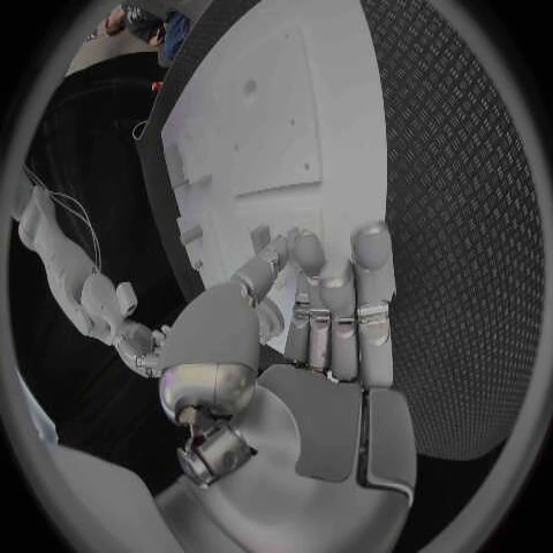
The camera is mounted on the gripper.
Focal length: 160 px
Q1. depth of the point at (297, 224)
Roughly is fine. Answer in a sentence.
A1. The distance between the lens and the point at (297, 224) is 139 millimetres.

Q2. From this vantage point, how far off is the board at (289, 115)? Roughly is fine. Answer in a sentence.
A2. The distance from the camera to the board at (289, 115) comes out to 99 millimetres.

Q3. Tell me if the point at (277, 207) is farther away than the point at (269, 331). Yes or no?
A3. No

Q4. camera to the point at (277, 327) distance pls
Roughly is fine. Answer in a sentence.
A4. The point at (277, 327) lies at roughly 230 millimetres from the camera.

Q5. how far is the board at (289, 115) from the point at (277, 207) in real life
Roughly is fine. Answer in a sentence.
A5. The estimated distance from the board at (289, 115) to the point at (277, 207) is 69 millimetres.

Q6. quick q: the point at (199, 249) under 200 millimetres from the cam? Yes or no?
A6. No

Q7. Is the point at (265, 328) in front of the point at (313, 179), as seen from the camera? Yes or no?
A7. No

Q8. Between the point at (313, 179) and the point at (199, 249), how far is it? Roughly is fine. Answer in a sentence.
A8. The point at (313, 179) lies at a distance from the point at (199, 249) of about 251 millimetres.

